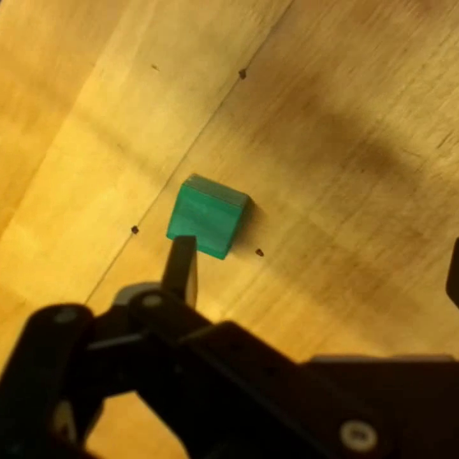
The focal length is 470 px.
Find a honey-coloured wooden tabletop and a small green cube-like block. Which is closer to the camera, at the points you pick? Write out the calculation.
Honey-coloured wooden tabletop: pixel (80, 198), depth ~ 32.2 cm
Small green cube-like block: pixel (206, 217), depth ~ 27.7 cm
Compare the depths: 27.7 < 32.2
Closer: small green cube-like block
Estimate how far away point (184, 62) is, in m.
0.28
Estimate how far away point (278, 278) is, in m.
0.31
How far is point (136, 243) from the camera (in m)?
0.33
